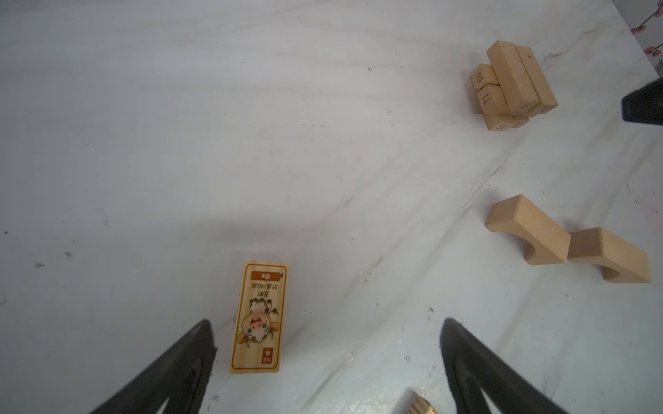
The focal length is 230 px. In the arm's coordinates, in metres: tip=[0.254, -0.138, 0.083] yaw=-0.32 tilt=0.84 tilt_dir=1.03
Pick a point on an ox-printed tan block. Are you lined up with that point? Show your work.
Ox-printed tan block: at (258, 315)
Spot straight below the gripper: (299, 316)
Error right in the image ≈ -0.028 m
Error up in the image ≈ 0.002 m
Image right, in the arm's axes = (cos(yaw), sin(yaw)) = (cos(-0.32), sin(-0.32)) = (0.949, -0.315)
Image up, in the arm's axes = (-sin(yaw), cos(yaw)) = (0.315, 0.949)
Move = error right × image right + error up × image up = -0.028 × (0.949, -0.315) + 0.002 × (0.315, 0.949) = (-0.026, 0.011) m
Goal = tip + move = (0.254, -0.138) + (-0.026, 0.011) = (0.228, -0.127) m
Distance to move = √((-0.026)² + 0.011²) = 0.028 m
Lined up (within 0.02 m)? 0.028 ≥ 0.02, so no
